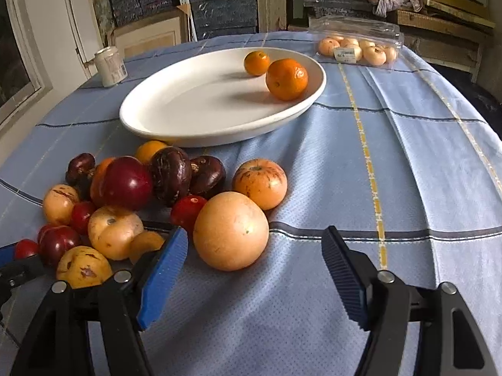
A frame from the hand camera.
Ignore everything else; how wide is the tan round fruit at x=230, y=228, in meters? about 0.046 m
Straight-line distance, the tan round fruit at x=230, y=228 to the white plate at x=203, y=101, in meters? about 0.214 m
